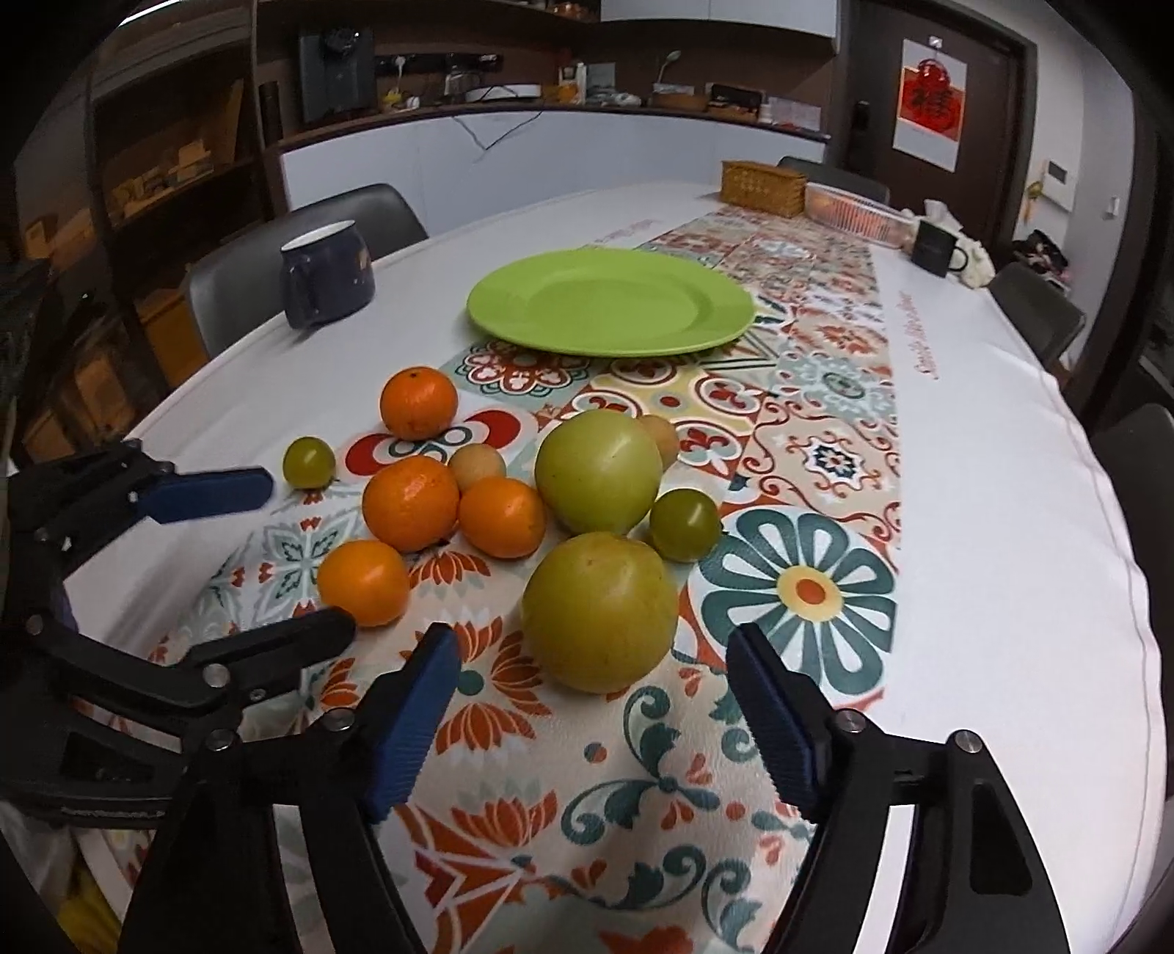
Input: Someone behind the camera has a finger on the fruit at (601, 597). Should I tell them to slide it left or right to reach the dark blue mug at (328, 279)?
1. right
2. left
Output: 2
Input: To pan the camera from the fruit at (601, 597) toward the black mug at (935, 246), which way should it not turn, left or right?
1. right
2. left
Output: 2
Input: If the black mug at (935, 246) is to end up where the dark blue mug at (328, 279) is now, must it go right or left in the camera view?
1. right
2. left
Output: 2
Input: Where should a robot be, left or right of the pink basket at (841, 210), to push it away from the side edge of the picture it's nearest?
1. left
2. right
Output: 2
